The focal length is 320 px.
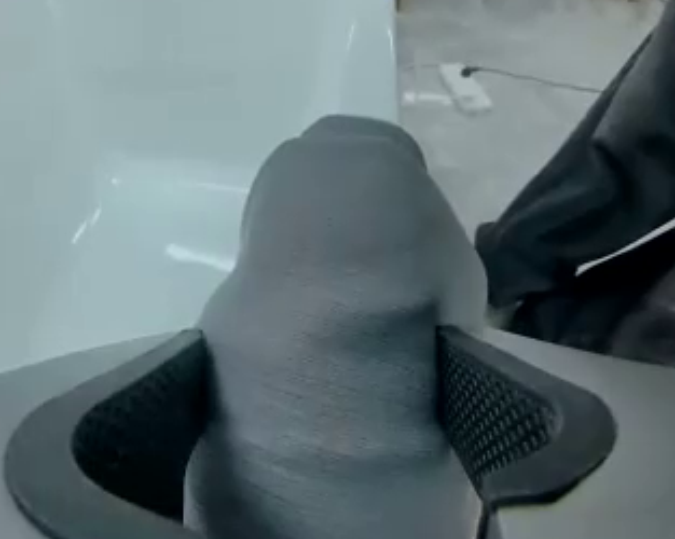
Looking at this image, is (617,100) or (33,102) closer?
(617,100)

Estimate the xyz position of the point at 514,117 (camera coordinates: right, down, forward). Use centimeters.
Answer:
(61.0, -48.1, 94.0)

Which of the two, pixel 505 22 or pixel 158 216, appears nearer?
pixel 158 216

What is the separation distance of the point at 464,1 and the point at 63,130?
1740 mm

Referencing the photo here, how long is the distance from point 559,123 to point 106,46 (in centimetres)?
133.3

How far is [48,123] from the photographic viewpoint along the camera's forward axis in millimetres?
463

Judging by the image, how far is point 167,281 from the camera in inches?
22.84

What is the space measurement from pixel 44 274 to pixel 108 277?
13.8 cm

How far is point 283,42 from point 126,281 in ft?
1.74

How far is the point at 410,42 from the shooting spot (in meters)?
1.06

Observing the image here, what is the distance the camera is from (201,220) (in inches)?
24.35

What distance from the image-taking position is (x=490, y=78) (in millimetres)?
1000

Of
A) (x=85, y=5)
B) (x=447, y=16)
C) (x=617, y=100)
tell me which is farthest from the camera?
(x=447, y=16)

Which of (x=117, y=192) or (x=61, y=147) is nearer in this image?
(x=61, y=147)

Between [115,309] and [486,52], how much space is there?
1474 mm

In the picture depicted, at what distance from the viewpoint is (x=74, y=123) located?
51.5 cm

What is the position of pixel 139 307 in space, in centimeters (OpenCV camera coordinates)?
(-36.4, 8.6, 56.1)

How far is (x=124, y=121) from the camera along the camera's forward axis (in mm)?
550

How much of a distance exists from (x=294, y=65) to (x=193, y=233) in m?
0.38

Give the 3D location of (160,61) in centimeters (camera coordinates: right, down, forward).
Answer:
(-32.3, -35.7, 45.1)

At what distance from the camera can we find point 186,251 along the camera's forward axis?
0.60 meters

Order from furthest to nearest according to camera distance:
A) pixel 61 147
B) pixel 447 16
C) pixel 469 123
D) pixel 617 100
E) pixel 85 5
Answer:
pixel 447 16
pixel 469 123
pixel 61 147
pixel 85 5
pixel 617 100

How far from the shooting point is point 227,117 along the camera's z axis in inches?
20.97
